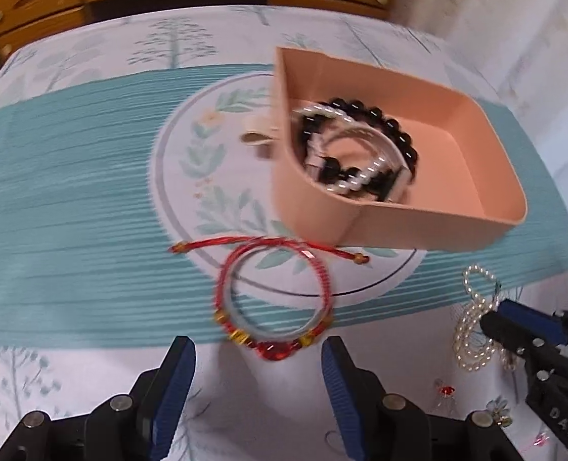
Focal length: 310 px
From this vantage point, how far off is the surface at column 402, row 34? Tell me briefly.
Depth: 359 millimeters.

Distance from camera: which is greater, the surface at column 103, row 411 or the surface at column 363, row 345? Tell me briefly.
The surface at column 363, row 345 sits farther back.

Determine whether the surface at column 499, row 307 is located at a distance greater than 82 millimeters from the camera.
Yep.

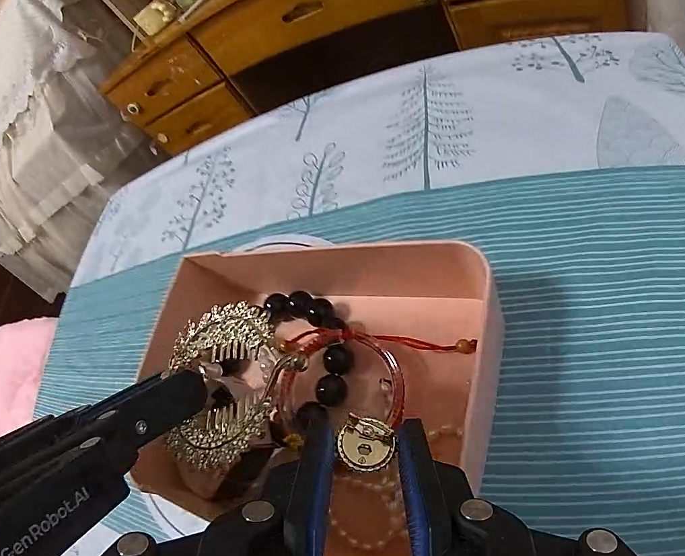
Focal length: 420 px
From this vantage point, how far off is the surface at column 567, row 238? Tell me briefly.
Depth: 182 millimeters.

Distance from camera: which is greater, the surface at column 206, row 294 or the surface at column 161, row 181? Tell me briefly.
The surface at column 161, row 181 sits farther back.

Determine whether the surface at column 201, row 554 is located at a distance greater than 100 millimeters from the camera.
Nope.

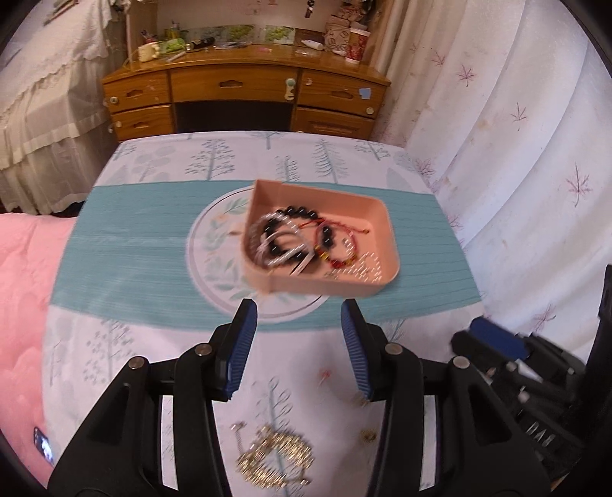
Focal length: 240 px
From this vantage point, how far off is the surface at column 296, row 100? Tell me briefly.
Depth: 786 millimeters.

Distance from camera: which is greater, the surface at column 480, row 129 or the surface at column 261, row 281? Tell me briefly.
The surface at column 480, row 129 sits farther back.

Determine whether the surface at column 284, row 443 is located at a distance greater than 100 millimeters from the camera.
Yep.

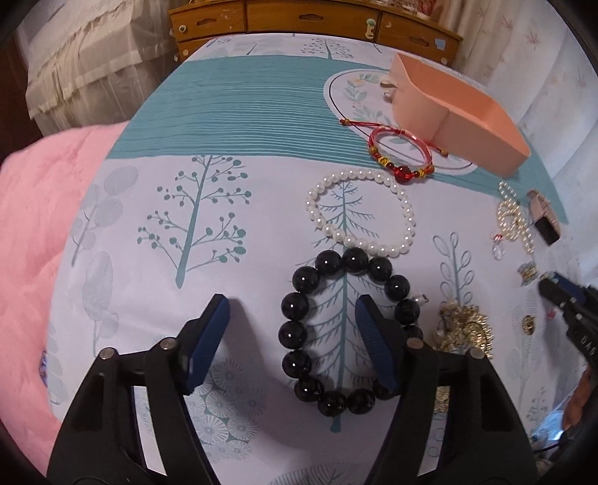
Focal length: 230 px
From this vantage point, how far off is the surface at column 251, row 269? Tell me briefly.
Depth: 133 millimeters.

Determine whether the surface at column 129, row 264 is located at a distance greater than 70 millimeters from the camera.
Yep.

